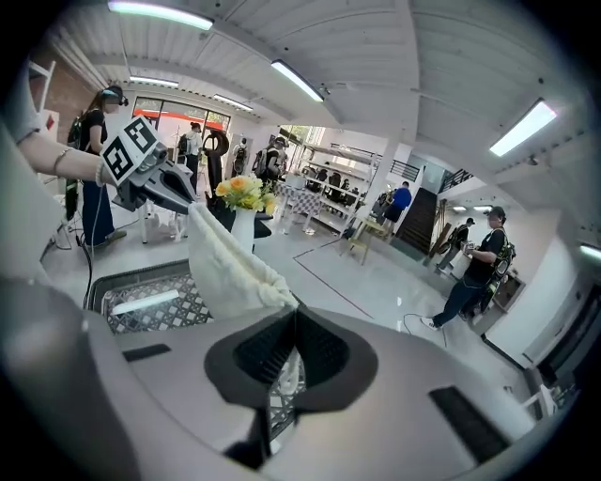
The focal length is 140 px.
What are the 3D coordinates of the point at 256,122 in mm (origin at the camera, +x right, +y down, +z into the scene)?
(-1628, -4495, 4549)

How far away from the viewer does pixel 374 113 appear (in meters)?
2.20

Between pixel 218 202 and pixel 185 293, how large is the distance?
0.80 meters

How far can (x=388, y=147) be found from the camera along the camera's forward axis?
8.476 feet

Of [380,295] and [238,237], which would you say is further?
[380,295]

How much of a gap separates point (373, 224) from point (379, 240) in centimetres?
142.3

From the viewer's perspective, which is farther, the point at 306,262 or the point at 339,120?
the point at 339,120

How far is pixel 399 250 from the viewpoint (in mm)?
3042

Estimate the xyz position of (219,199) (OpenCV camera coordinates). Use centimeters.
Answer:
(-58.3, -27.7, 94.9)

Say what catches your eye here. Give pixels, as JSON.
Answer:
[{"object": "bag", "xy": [224, 259]}]

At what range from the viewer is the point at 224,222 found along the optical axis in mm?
1096

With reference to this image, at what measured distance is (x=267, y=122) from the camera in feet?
14.73

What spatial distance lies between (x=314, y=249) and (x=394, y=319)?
1.54 meters

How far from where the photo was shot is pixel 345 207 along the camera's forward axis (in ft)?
11.84

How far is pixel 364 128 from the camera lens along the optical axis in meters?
2.79

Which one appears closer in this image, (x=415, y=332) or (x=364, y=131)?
(x=415, y=332)

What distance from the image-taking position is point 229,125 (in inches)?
159.82

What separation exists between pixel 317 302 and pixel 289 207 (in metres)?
3.03
